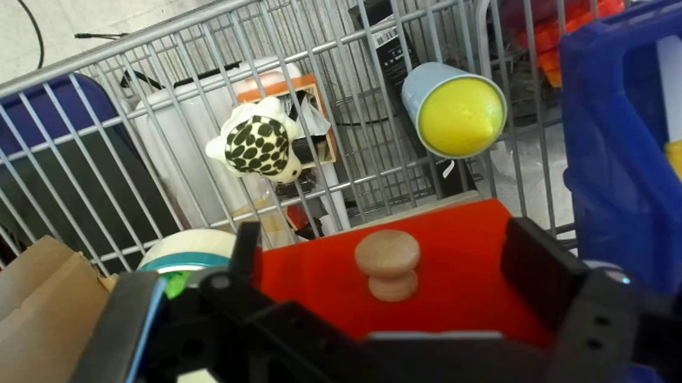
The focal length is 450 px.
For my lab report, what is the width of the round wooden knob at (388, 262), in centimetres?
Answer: roughly 2 centimetres
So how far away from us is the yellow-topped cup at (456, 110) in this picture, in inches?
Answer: Depth: 9 inches.
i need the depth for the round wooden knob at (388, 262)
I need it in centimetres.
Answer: The camera is 16 centimetres from the round wooden knob at (388, 262).
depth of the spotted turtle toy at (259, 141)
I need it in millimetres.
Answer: It's roughly 294 millimetres from the lens.
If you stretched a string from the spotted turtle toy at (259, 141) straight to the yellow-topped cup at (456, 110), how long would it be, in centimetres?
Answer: The distance is about 13 centimetres.
